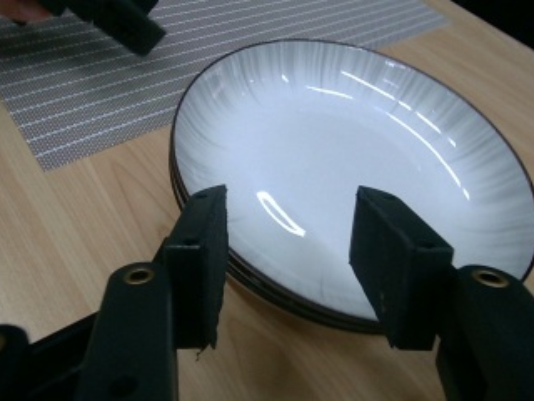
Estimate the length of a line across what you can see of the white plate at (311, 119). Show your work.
Actual size ≈ 17.8 cm
Edges: (184, 96), (527, 268)
Size in pixels = sqrt((527 - 184)^2 + (268 - 96)^2) = 384 px
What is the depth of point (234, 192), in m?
0.191
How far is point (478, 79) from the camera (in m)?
0.348
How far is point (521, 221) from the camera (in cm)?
17.7
